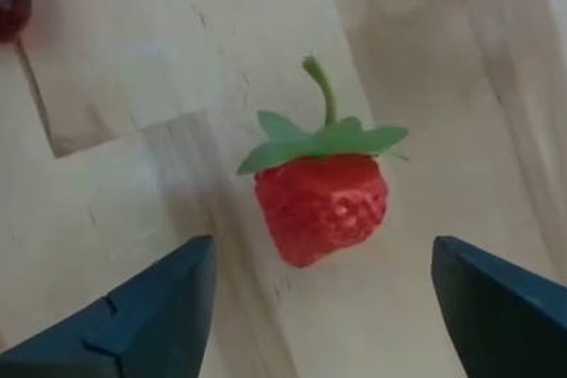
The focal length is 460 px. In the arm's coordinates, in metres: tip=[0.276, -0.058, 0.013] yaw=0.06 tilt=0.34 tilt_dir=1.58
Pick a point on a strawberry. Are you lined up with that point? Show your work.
Strawberry: at (321, 190)
Where the gripper would land: (338, 255)
Gap right in the picture ≈ -0.005 m
Gap up in the picture ≈ 0.016 m
Picture right, in the arm's axes = (cos(yaw), sin(yaw)) = (cos(0.06), sin(0.06)) = (0.998, 0.060)
Picture up, in the arm's axes = (-sin(yaw), cos(yaw)) = (-0.060, 0.998)
Move = gap right * picture right + gap up * picture up = -0.005 * (0.998, 0.060) + 0.016 * (-0.060, 0.998) = (-0.006, 0.016) m
New position = tip + move = (0.276, -0.058) + (-0.006, 0.016) = (0.270, -0.042) m
Length of the move = sqrt((-0.006)^2 + 0.016^2) = 0.017 m
Lined up (within 0.02 m)? 0.017 < 0.02, so yes
